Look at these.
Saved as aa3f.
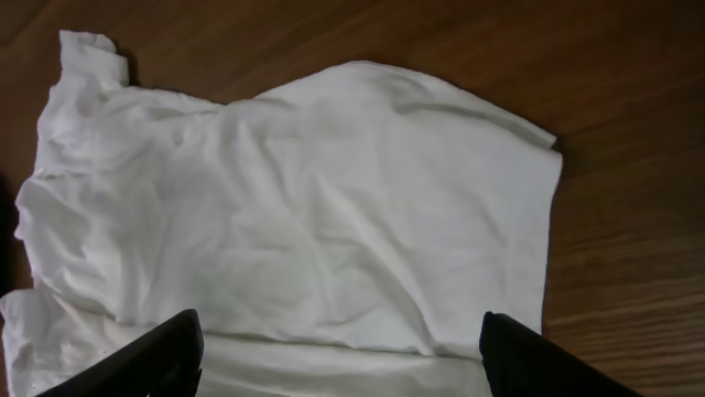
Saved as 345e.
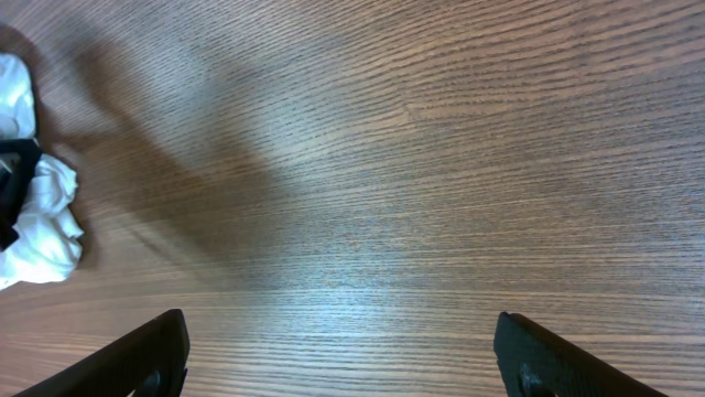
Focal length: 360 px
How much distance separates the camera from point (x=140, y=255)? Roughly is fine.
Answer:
Approx. 29 cm
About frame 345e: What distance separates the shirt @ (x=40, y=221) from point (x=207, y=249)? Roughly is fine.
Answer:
Approx. 14 cm
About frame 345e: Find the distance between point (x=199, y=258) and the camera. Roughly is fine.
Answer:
Approx. 27 cm
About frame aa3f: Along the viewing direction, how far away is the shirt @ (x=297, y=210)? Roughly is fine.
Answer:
Approx. 32 cm
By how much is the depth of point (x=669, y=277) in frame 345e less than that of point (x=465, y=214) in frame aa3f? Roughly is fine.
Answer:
11 cm
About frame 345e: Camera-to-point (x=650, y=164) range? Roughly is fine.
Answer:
Approx. 15 cm
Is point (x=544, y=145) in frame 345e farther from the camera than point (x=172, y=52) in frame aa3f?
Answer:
No
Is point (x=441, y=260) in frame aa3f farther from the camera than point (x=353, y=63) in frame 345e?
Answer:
Yes
